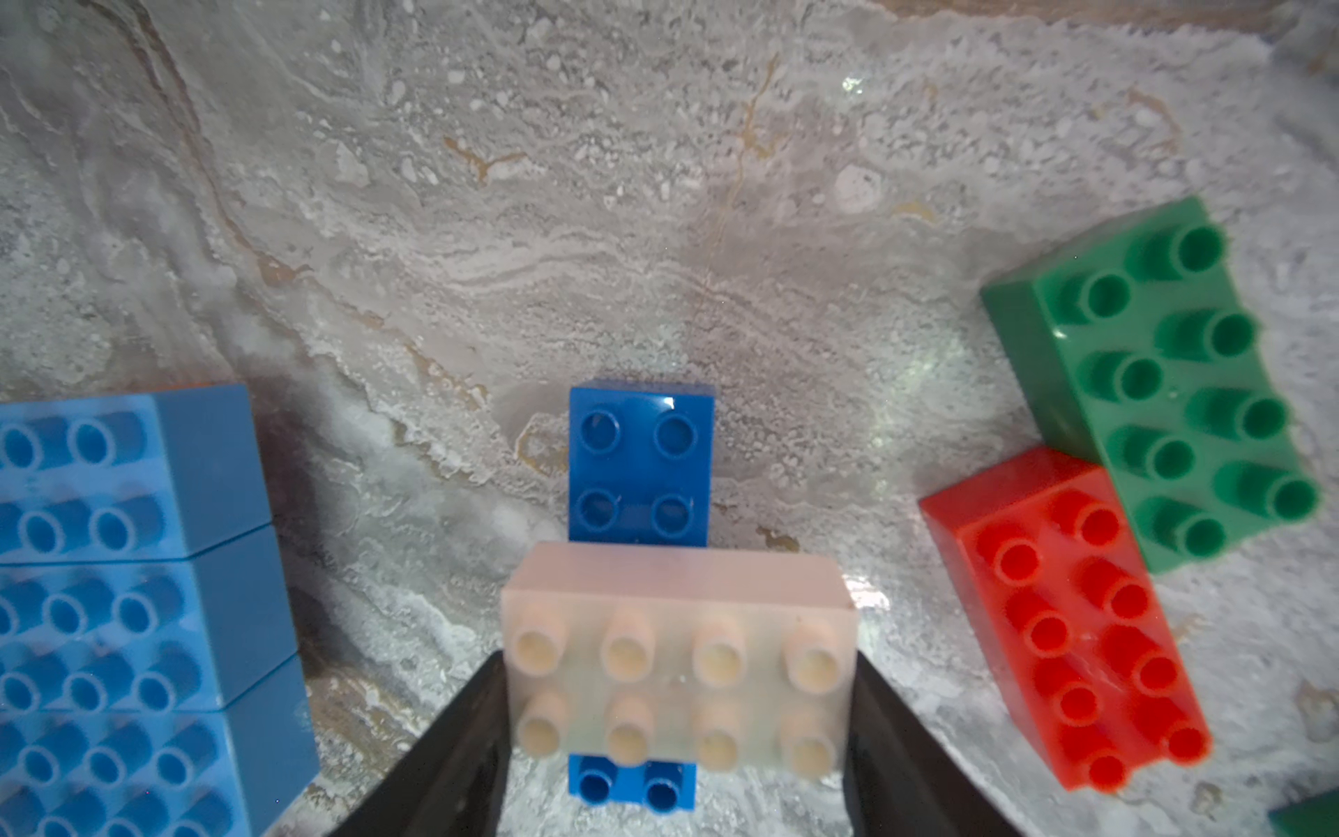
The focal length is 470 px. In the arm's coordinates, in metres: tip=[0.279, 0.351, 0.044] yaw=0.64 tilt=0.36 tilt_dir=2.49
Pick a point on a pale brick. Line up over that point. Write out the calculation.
Pale brick: at (678, 638)
Spot straight below the gripper: (673, 678)
Error right in the picture ~ 0.002 m
Error up in the picture ~ 0.015 m
Picture right, in the arm's axes = (cos(yaw), sin(yaw)) = (cos(0.64), sin(0.64)) = (0.802, 0.597)
Picture up, in the arm's axes = (-sin(yaw), cos(yaw)) = (-0.597, 0.802)
Move = error right * picture right + error up * picture up = 0.002 * (0.802, 0.597) + 0.015 * (-0.597, 0.802) = (-0.007, 0.013) m
Goal = tip + move = (0.279, 0.351) + (-0.007, 0.013) = (0.272, 0.364) m
Length of the move = sqrt((-0.007)**2 + 0.013**2) = 0.015 m
Lined up before the move (within 0.02 m)? 0.015 < 0.02, so yes
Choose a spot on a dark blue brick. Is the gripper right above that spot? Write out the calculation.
Dark blue brick: at (639, 464)
Spot straight below the gripper: (673, 678)
Error right in the picture ~ -0.009 m
Error up in the picture ~ 0.038 m
Picture right, in the arm's axes = (cos(yaw), sin(yaw)) = (cos(0.64), sin(0.64)) = (0.802, 0.597)
Picture up, in the arm's axes = (-sin(yaw), cos(yaw)) = (-0.597, 0.802)
Move = error right * picture right + error up * picture up = -0.009 * (0.802, 0.597) + 0.038 * (-0.597, 0.802) = (-0.030, 0.025) m
Goal = tip + move = (0.279, 0.351) + (-0.030, 0.025) = (0.249, 0.376) m
Length of the move = sqrt((-0.030)**2 + 0.025**2) = 0.039 m
Lined up (within 0.02 m)? 0.039 >= 0.02, so no
